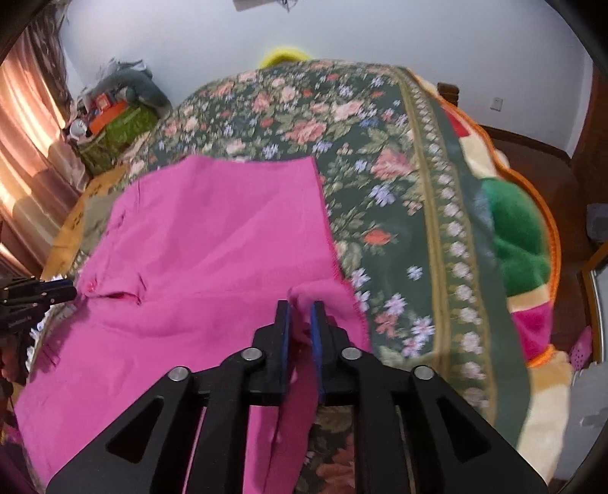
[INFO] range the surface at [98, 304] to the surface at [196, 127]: 47 centimetres
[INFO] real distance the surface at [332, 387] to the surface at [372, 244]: 12 centimetres
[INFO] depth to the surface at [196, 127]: 48 centimetres
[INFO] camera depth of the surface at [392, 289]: 14 centimetres
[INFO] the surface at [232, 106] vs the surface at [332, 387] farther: the surface at [232, 106]
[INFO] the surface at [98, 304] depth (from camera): 19 centimetres
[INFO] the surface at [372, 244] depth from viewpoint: 17 centimetres
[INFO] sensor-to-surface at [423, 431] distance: 4 centimetres
